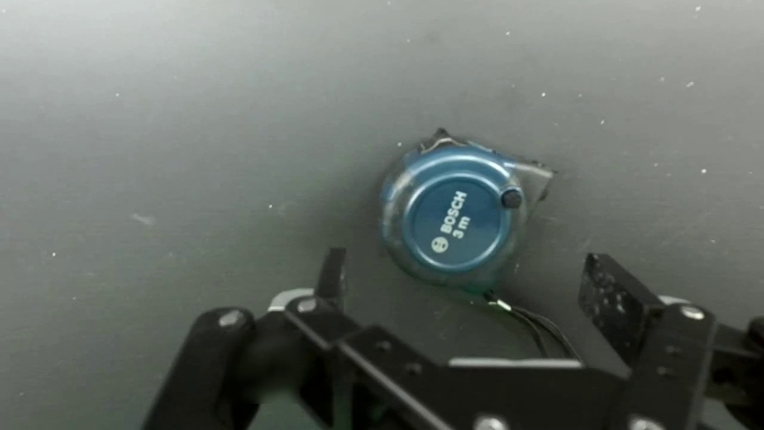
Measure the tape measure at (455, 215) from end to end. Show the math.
True size ≈ 6.2 cm
Opposite edges: (432, 283), (480, 145)
Apparent size = √((480 - 432)² + (283 - 145)²) = 146 px
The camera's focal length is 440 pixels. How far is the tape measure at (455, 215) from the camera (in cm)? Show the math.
Distance from the camera = focal length × true size / apparent size = 440 × 6.2 / 146 = 18.7 cm
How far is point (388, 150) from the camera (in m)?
0.200
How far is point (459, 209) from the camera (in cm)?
17.5
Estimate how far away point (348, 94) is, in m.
0.192
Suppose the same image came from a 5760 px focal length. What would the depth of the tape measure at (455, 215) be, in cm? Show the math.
Distance from the camera = focal length × true size / apparent size = 5760 × 6.2 / 146 = 244.6 cm
